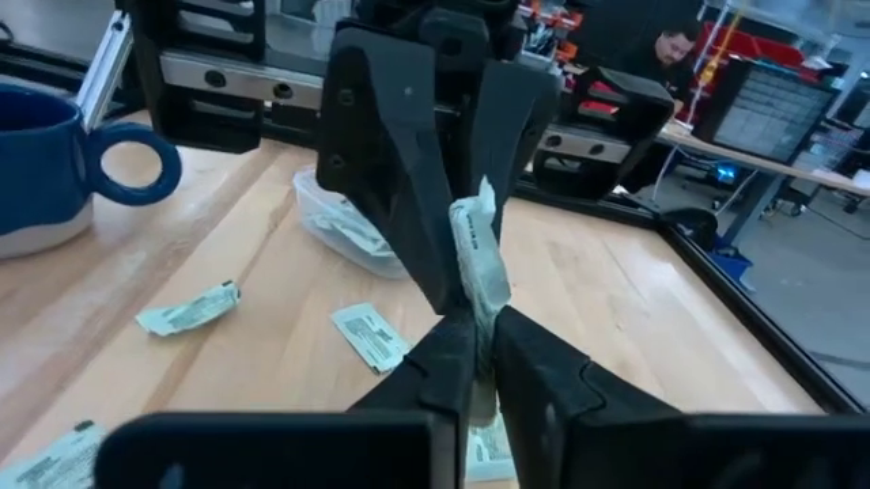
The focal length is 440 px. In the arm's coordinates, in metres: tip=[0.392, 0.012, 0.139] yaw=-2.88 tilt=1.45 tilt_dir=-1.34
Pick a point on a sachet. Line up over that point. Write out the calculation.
Sachet: pixel (479, 251)
Where the gripper would land: (479, 322)
Error right in the image ≈ -0.005 m
Error up in the image ≈ 0.005 m
Image right, in the arm's axes = (cos(yaw), sin(yaw)) = (cos(-2.88), sin(-2.88)) = (-0.966, -0.259)
Image up, in the arm's axes = (-sin(yaw), cos(yaw)) = (0.259, -0.966)
Move = error right × image right + error up × image up = -0.005 × (-0.966, -0.259) + 0.005 × (0.259, -0.966) = (0.006, -0.004) m
New position = tip + move = (0.392, 0.012) + (0.006, -0.004) = (0.398, 0.008) m
Distance to move = √(0.006² + (-0.004)²) = 0.007 m
Lined up before moving (within 0.02 m)? 0.007 < 0.02, so yes
